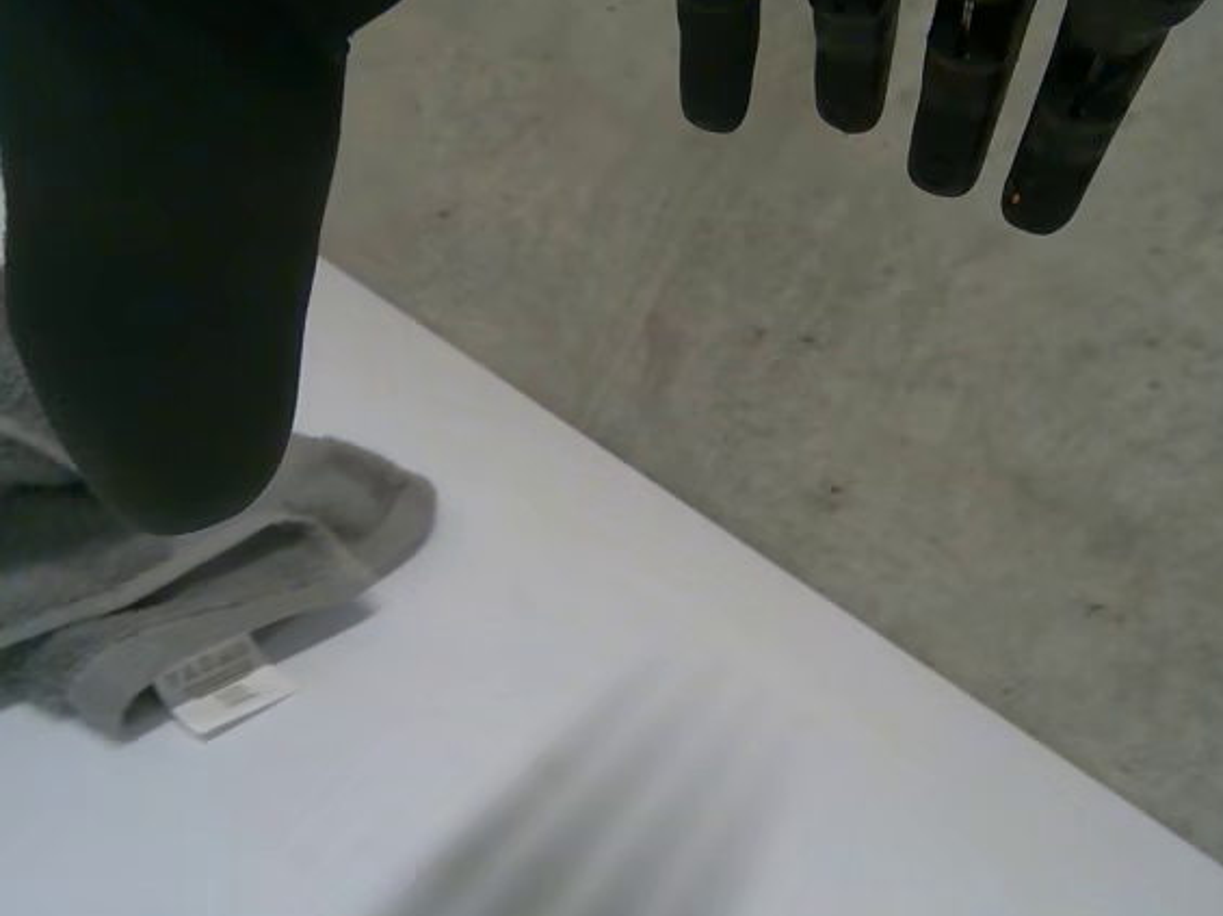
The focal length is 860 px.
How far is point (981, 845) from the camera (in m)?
0.469
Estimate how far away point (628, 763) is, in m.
0.398
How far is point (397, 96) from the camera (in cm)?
76.3
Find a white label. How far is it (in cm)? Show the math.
Location: (224, 681)
Edge pixels: (172, 712), (268, 661)
Size in pixels = sqrt((268 - 172)**2 + (712 - 661)**2) = 109 px
Physical size ~ 4.0 cm
Depth = focal length * physical size / size in pixels = 860 * 4.0 / 109 = 31.6 cm
